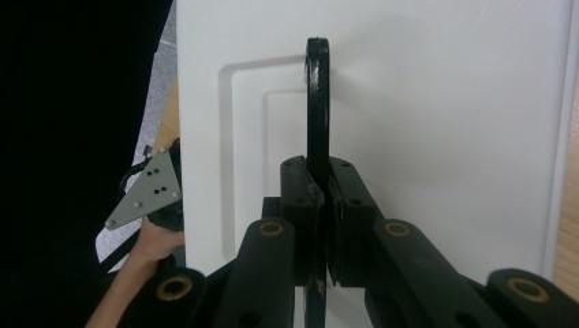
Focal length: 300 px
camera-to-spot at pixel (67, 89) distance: 888 millimeters
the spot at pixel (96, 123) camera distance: 998 millimeters
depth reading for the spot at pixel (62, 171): 987 millimeters
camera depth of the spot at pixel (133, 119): 1095 millimeters
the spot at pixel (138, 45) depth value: 987 millimeters
